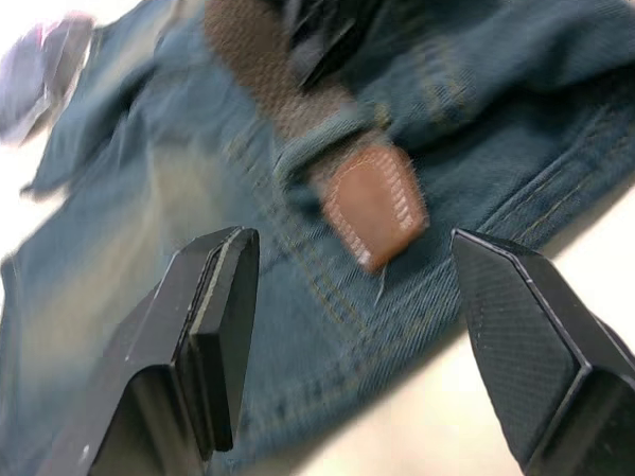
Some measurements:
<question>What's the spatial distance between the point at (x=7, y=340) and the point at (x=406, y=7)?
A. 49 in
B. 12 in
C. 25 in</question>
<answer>B.</answer>
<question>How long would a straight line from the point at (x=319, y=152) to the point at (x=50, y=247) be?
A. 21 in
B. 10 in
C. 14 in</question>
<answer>B.</answer>
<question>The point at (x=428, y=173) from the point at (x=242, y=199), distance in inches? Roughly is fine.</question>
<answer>4 in</answer>
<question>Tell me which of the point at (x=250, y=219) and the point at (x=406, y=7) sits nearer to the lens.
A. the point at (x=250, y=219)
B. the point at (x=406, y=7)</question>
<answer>B.</answer>
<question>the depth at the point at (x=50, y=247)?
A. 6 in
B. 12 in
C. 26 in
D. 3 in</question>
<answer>B.</answer>
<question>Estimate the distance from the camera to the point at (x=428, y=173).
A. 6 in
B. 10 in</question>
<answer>A.</answer>
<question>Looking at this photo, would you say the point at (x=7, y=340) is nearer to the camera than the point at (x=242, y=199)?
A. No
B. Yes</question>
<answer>A.</answer>
